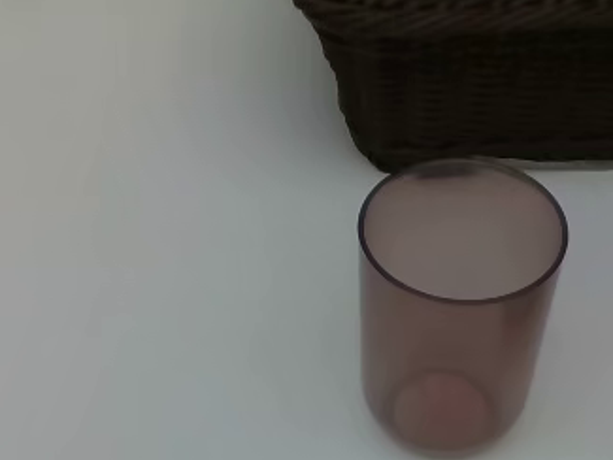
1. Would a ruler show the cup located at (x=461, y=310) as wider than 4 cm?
Yes
